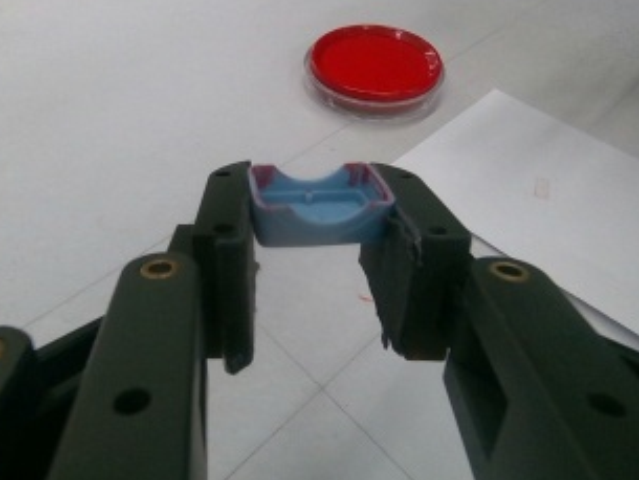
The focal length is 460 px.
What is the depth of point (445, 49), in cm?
29.6
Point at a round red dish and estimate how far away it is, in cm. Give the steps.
Pixel: (371, 61)
Edges: (309, 64), (441, 64)
Apparent size = 441 - 309 = 132 px
True size ~ 7.5 cm
Distance from the camera = focal length * true size / apparent size = 460 * 7.5 / 132 = 26.1 cm
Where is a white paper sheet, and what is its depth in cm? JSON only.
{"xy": [579, 210], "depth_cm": 21.0}
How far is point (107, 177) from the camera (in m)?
0.222
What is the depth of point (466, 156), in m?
0.233
